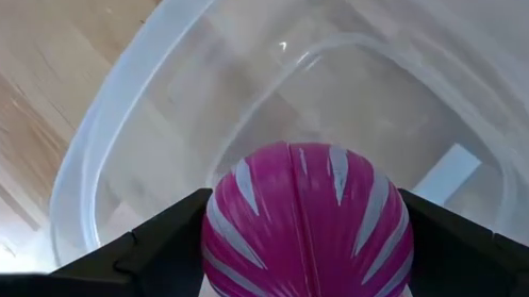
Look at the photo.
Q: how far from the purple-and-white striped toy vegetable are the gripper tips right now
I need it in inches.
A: 1.4
